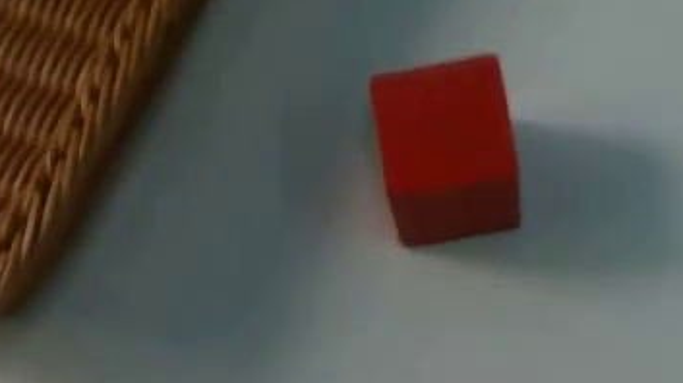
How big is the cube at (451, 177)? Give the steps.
Actual span ≈ 6.9 cm
Endpoints: (431, 64), (463, 239)
Span in pixels = √((463 - 431)² + (239 - 64)²) = 178 px
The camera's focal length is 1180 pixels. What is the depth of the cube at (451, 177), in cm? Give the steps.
Depth = focal length · actual span / span in pixels = 1180 · 6.9 / 178 = 45.7 cm
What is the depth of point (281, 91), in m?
0.489
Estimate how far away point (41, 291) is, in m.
0.469
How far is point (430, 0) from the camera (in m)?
0.498
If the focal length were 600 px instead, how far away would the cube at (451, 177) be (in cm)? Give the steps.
Depth = focal length · actual span / span in pixels = 600 · 6.9 / 178 = 23.3 cm
